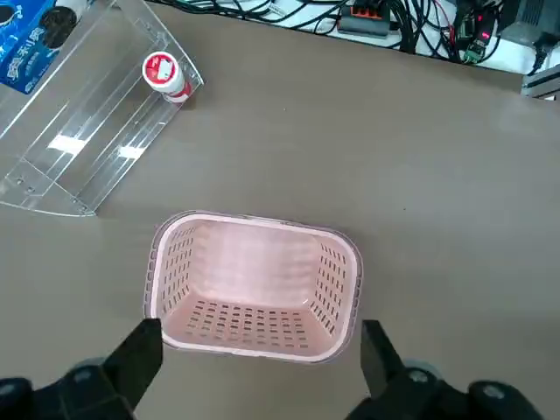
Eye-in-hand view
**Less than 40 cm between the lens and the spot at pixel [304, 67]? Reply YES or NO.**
NO.

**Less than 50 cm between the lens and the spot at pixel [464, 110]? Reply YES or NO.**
NO.

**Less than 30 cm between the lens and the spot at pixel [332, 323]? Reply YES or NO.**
NO.

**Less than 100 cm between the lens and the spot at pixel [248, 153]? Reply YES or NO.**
YES.

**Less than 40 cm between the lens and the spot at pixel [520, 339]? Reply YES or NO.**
NO.

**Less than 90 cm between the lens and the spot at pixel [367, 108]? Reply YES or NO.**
YES.

